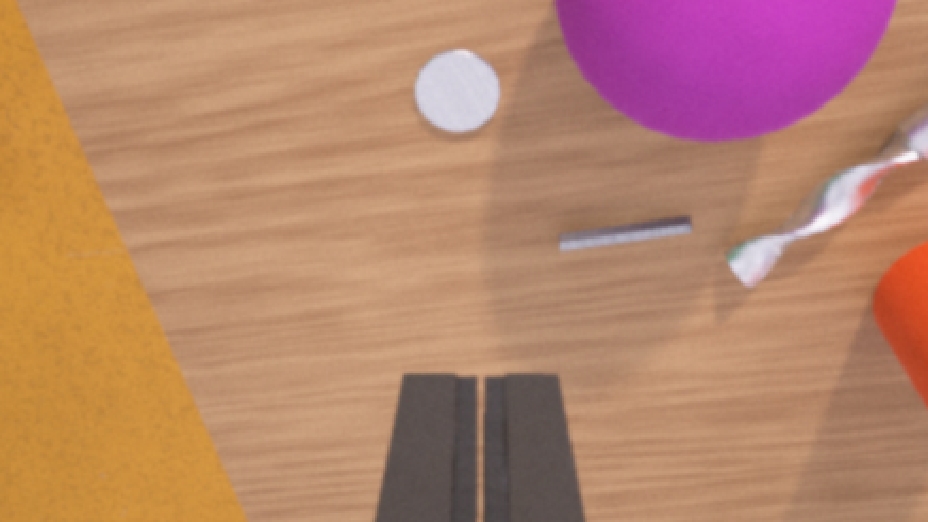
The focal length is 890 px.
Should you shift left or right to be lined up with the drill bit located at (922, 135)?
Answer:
To line up with the drill bit located at (922, 135), the gripper must shift right.
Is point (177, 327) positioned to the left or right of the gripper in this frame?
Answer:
To line up with point (177, 327), the gripper must shift left.
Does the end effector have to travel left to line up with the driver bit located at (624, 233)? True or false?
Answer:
False
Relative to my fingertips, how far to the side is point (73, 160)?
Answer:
Taken left-right from the claw, point (73, 160) is located 9.4 centimeters left.
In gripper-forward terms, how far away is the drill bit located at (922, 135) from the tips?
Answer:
The along-axis distance from the fingertips to the drill bit located at (922, 135) works out to 9.9 centimeters.
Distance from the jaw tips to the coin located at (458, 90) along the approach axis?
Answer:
Along the gripper's pointing direction, the coin located at (458, 90) lies ahead of the fingertips by 10.8 centimeters.
